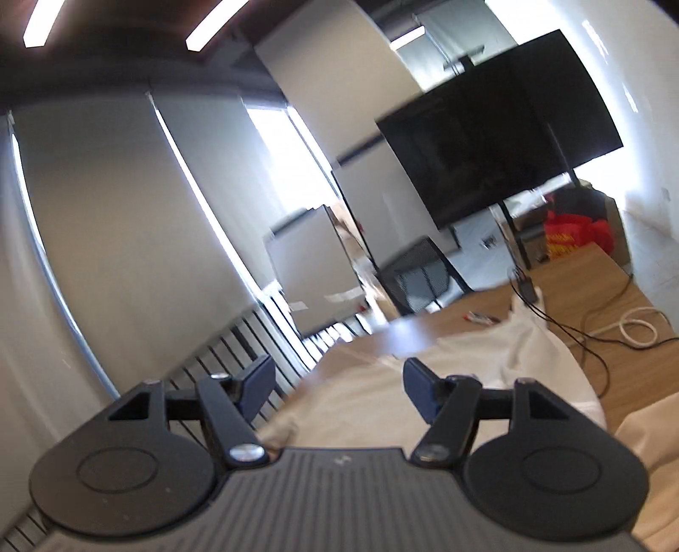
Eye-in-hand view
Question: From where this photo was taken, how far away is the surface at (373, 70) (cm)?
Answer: 175.0 cm

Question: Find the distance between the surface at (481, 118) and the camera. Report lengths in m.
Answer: 1.466 m

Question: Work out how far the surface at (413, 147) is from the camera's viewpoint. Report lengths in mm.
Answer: 1693 mm

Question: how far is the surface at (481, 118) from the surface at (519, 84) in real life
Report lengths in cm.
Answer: 32.8 cm

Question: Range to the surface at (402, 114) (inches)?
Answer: 64.2 in

